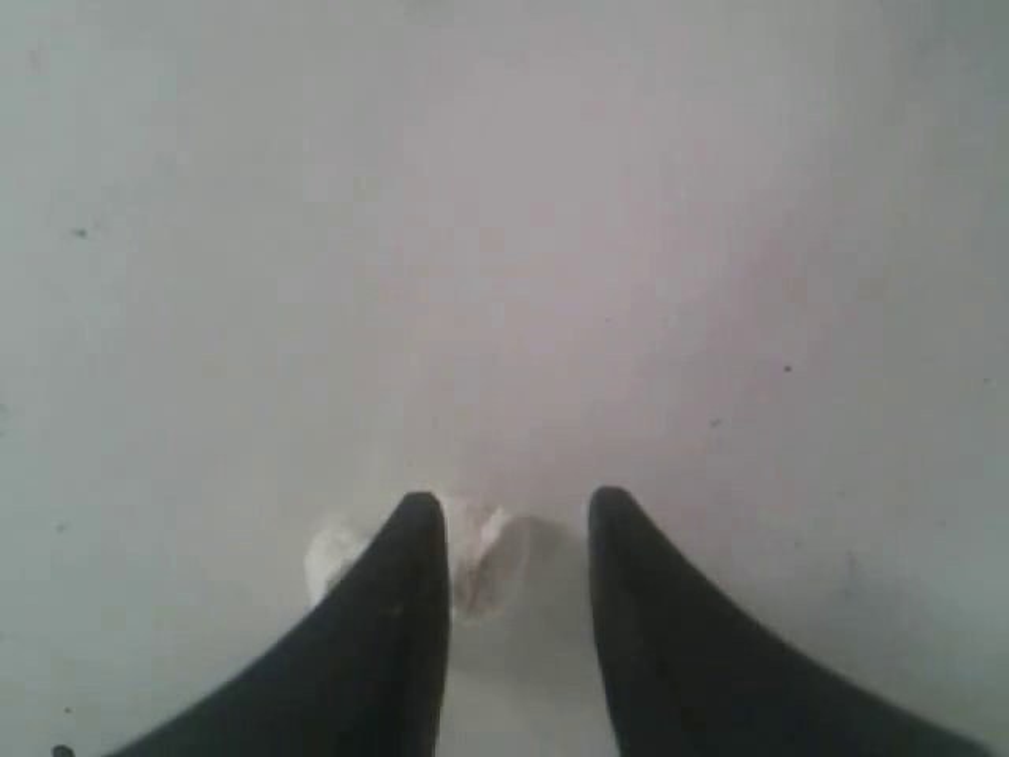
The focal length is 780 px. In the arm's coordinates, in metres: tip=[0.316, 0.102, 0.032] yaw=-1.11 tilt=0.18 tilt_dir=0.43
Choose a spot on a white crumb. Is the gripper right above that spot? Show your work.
White crumb: pixel (481, 555)
Spot straight below the gripper: (508, 511)
Gap right in the image ~ -0.005 m
Gap up in the image ~ -0.008 m
Image right, in the arm's axes = (cos(yaw), sin(yaw)) = (cos(-1.11), sin(-1.11)) = (0.445, -0.896)
Image up, in the arm's axes = (-sin(yaw), cos(yaw)) = (0.896, 0.445)
Move = gap right * image right + gap up * image up = -0.005 * (0.445, -0.896) + (-0.008) * (0.896, 0.445) = (-0.009, 0.001) m
New position = tip + move = (0.316, 0.102) + (-0.009, 0.001) = (0.307, 0.103) m
Distance to move = sqrt((-0.009)**2 + 0.001**2) = 0.009 m
Lined up (within 0.02 m)? 0.009 < 0.02, so yes
